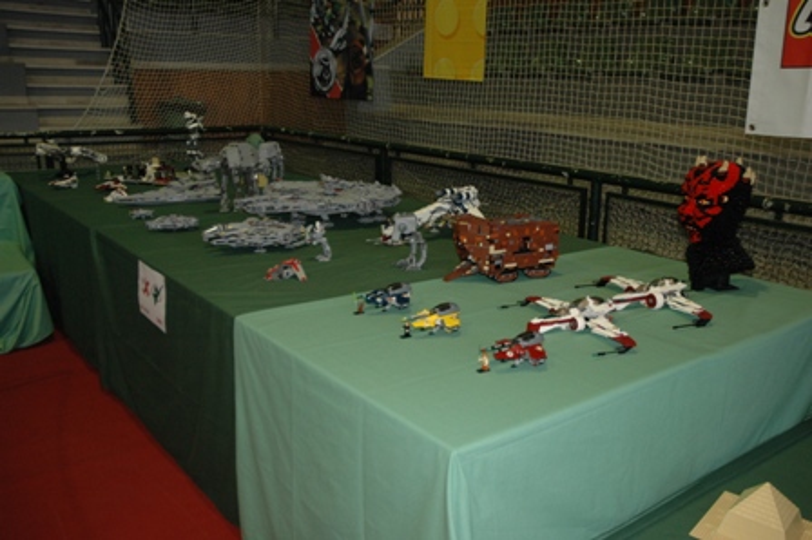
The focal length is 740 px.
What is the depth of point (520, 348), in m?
1.883
